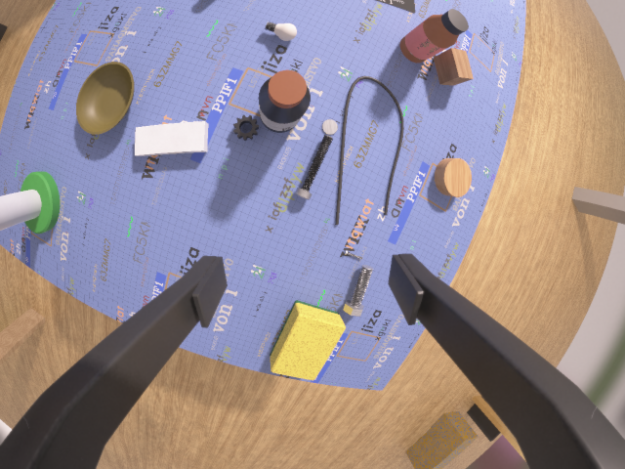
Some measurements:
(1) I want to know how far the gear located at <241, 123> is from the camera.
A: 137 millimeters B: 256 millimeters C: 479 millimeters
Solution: B
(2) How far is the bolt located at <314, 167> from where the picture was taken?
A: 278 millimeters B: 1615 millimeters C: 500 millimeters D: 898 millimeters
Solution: A
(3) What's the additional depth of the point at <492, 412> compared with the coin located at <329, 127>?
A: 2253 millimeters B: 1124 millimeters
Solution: B
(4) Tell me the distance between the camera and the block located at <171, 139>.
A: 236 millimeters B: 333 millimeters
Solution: A
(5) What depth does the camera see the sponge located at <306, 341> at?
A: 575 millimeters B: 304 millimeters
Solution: B
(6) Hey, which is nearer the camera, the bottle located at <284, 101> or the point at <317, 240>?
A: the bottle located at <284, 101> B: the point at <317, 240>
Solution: A
